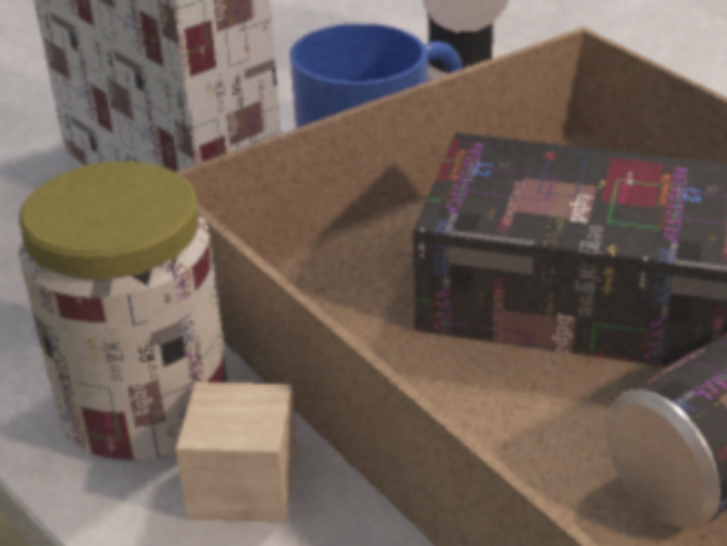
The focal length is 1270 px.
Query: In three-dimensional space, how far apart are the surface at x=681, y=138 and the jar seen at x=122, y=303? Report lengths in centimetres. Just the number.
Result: 37.3
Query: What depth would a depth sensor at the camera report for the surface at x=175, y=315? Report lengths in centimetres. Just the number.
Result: 55.6
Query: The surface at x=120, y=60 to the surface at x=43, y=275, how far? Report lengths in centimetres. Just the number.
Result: 21.2
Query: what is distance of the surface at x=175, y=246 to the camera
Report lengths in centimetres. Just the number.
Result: 54.5
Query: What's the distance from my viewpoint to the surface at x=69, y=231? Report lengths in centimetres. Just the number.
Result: 54.2
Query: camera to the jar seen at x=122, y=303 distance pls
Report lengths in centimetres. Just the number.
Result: 54.0
